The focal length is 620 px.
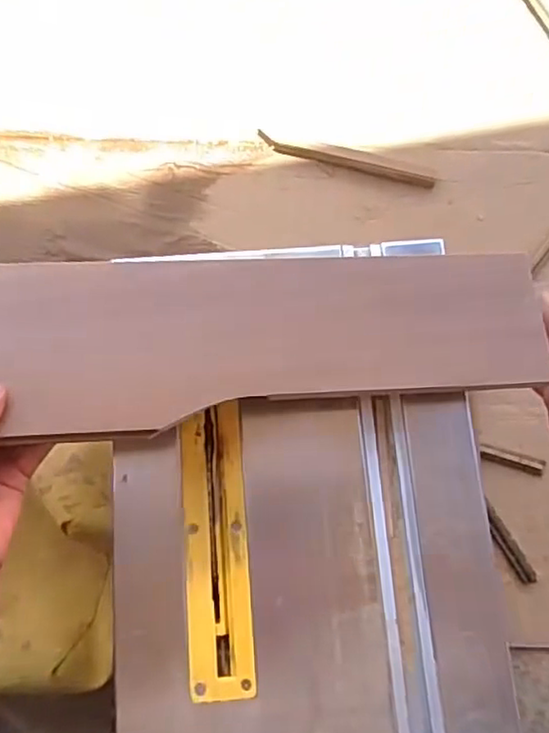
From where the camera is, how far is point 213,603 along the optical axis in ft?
1.607

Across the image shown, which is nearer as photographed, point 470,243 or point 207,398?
point 207,398

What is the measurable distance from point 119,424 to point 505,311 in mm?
321

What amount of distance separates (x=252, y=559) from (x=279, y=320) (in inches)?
7.41

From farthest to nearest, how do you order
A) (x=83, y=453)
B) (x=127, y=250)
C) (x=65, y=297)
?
(x=127, y=250), (x=83, y=453), (x=65, y=297)

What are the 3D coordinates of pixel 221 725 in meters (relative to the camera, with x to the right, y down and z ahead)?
(-0.039, 0.259, 0.470)

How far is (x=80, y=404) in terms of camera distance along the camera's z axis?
0.466 m

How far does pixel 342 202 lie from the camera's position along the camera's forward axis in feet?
2.770

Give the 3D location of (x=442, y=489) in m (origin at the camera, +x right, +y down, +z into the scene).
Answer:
(0.134, 0.098, 0.512)

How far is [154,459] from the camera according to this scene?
50.7cm

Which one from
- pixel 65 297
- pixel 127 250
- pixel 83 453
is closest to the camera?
pixel 65 297

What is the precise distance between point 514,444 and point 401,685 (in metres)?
0.384

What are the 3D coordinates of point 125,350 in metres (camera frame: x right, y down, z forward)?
(-0.116, -0.013, 0.481)

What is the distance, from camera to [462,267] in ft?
1.660

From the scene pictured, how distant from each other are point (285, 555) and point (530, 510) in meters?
0.402

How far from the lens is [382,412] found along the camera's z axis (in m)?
0.523

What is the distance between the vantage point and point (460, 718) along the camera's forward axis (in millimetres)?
478

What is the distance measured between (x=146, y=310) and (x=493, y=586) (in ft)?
1.132

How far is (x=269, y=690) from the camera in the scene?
477 mm

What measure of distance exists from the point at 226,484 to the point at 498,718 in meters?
0.259

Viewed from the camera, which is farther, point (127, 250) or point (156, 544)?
point (127, 250)

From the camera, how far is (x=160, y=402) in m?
0.489

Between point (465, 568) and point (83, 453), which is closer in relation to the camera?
point (465, 568)
